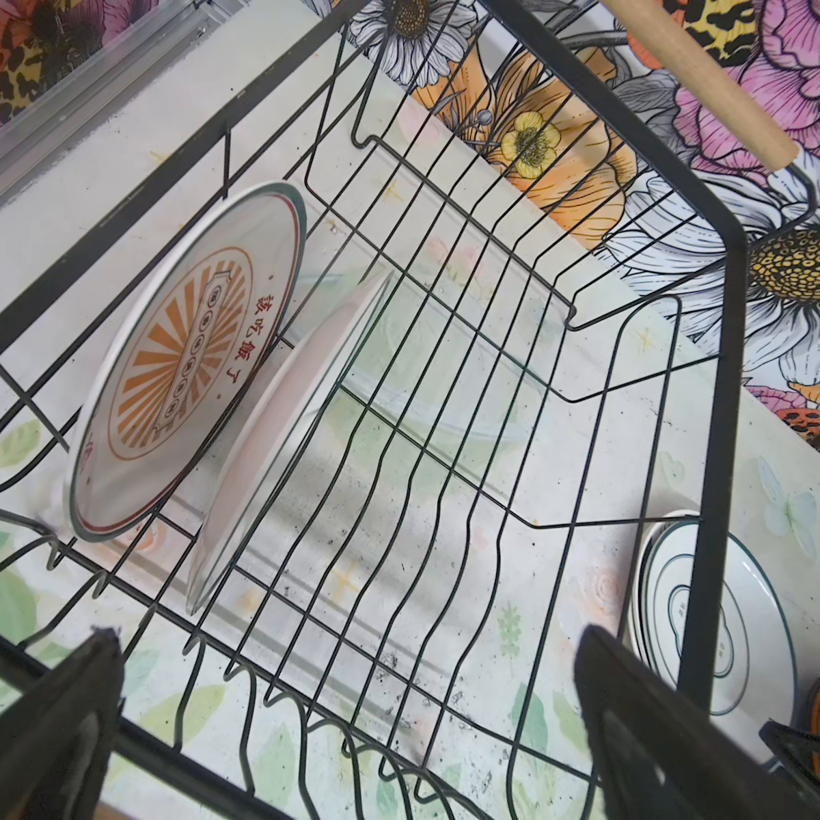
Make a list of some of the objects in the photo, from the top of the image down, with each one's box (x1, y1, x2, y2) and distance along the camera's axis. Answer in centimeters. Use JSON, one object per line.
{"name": "white plate", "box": [65, 182, 305, 541], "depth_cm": 22.4}
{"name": "white plate", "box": [642, 522, 797, 763], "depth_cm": 43.1}

